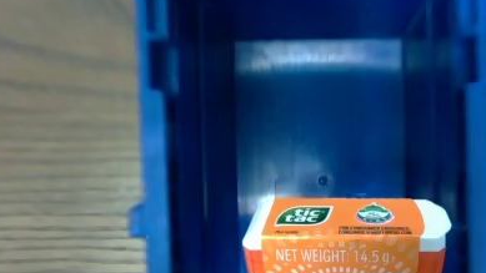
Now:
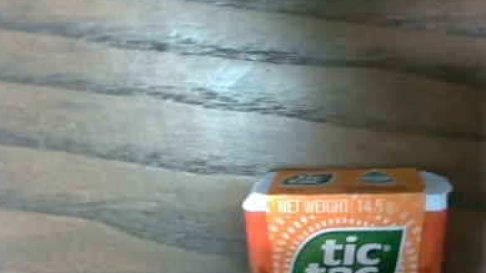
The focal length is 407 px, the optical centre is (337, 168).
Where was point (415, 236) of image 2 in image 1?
moved
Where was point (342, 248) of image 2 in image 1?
moved
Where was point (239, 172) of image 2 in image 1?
out of view
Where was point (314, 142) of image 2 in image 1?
out of view
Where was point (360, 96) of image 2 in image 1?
out of view
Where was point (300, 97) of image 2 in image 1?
out of view
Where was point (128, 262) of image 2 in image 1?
out of view
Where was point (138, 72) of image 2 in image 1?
out of view
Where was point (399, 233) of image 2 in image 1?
moved
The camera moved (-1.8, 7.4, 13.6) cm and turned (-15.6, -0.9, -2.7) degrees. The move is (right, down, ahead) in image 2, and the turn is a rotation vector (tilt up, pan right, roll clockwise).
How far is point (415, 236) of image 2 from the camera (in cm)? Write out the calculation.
Match in image 1: it moved, so can't triangulate
Depth by eye ≈ 7.2 cm
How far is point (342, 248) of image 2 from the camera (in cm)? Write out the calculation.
Match in image 1: it moved, so can't triangulate
Depth by eye ≈ 7.3 cm
